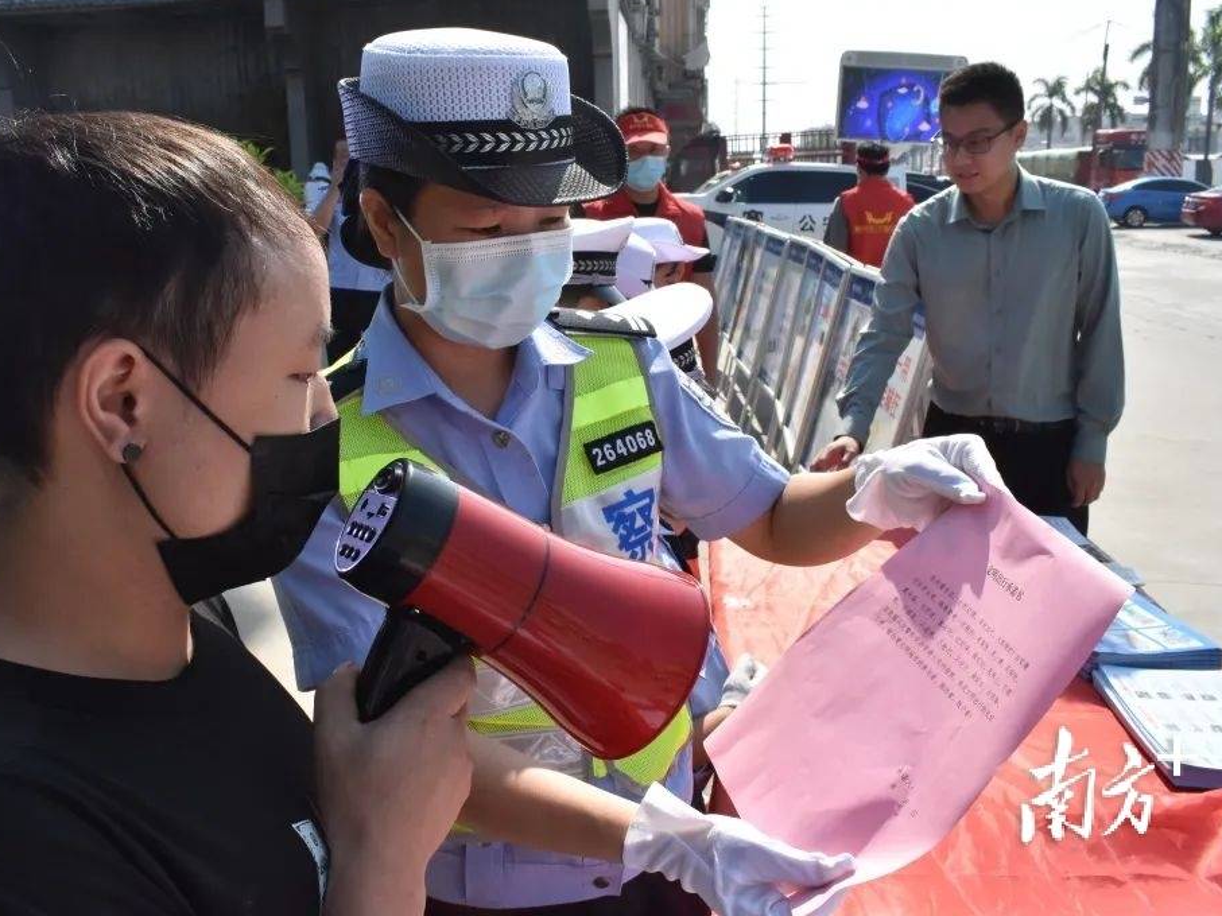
Taking depth into account, what's the distance between the white glove at <920, 481> and the white face mask at <489, 286> (cm)? Digits only.
Answer:
35.4
Taking depth into account, what's the distance between the surface at <1027, 635> and the black face mask at <268, 516> (cm)? Digits only.
Answer:
49.3
Taking depth into account, what's the distance between the surface at <943, 589> and the surface at <404, 213> (cm)? Digits only.
Answer:
49.3
Of the two, the black face mask at <268, 516> and the white glove at <920, 481>, which one is farther back?
Answer:
white glove
Which object lies further away from the lens, the white face mask at <489, 286> or the surface at <15, 779>?
Answer:
white face mask at <489, 286>
Report the depth value at the surface at <404, 213>. Report lengths in cm. Digits only.
Answer:
129.4
How far from the camera would you say the surface at <943, 589> is (cm)? Digits only.
Answer:
114.9
Where along the depth axis is the surface at <1027, 635>, counting from the camera (cm)? Digits only.
Answer:
107.9
